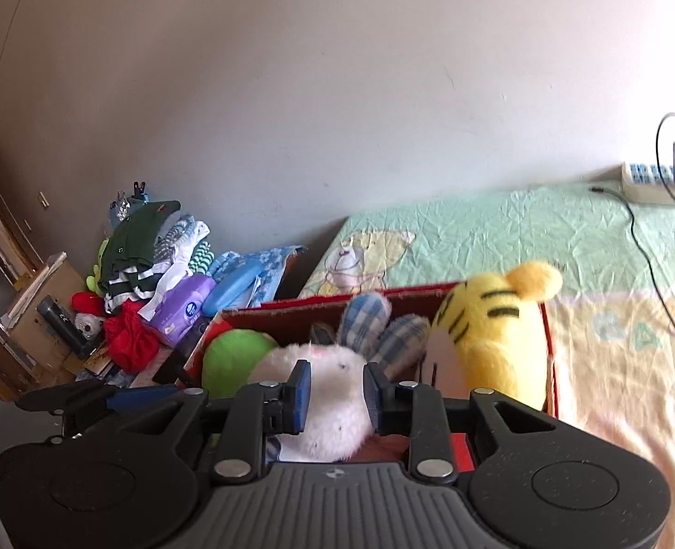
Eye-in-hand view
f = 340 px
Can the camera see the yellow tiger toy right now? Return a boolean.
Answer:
true
